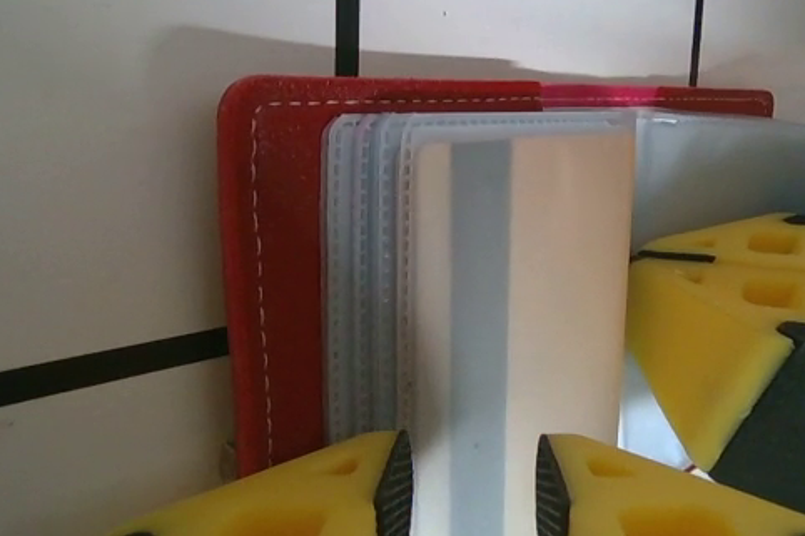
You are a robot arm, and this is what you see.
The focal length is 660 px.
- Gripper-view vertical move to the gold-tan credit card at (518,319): up
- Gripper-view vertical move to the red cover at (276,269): up
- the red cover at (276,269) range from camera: 84 mm
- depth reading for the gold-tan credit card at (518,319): 108 mm
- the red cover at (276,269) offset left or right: left: 25 mm
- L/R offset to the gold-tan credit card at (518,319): right: 7 mm
